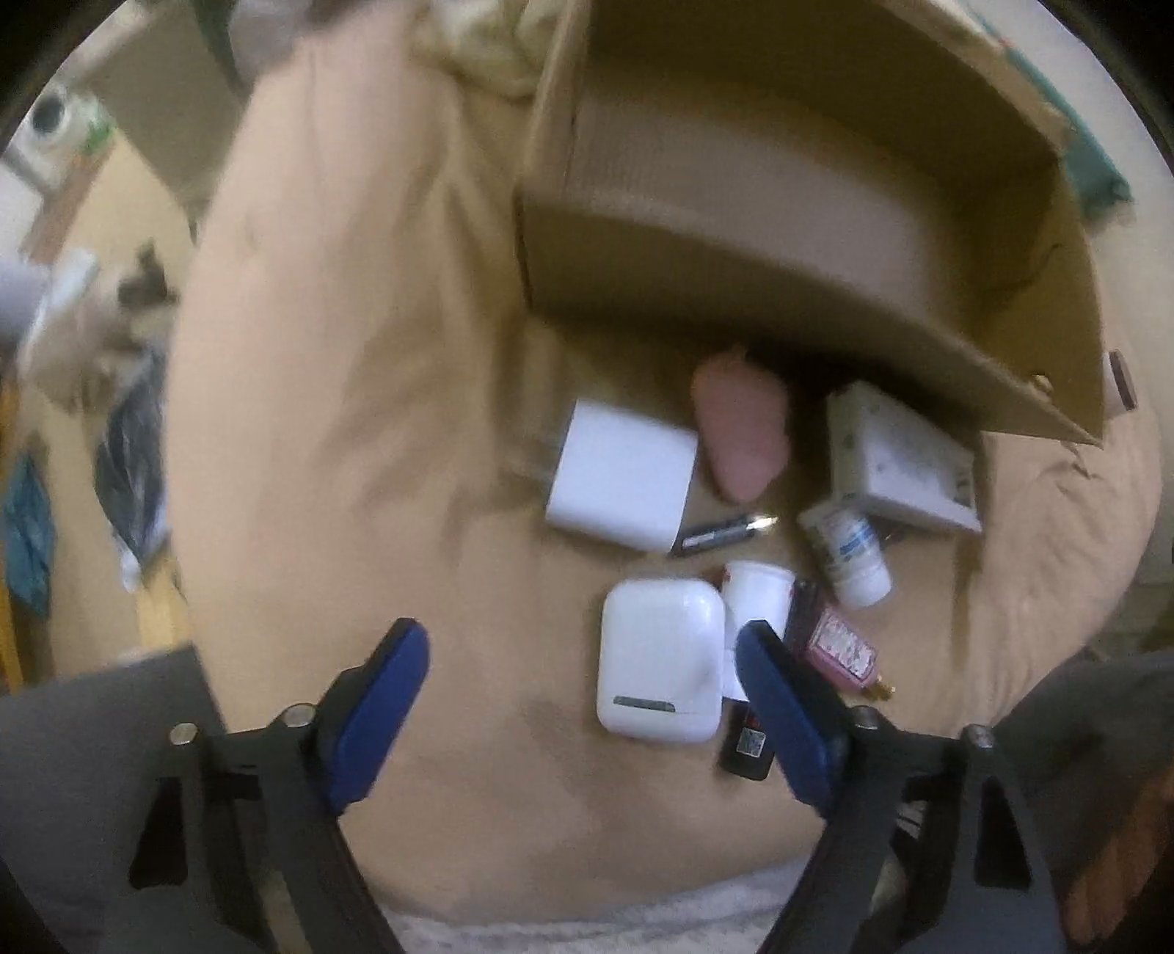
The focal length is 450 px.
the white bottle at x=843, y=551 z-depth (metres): 0.155
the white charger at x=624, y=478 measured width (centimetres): 4.2
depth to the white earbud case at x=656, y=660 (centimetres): 13.6
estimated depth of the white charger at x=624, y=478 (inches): 5.5
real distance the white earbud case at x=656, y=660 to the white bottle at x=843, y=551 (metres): 0.086
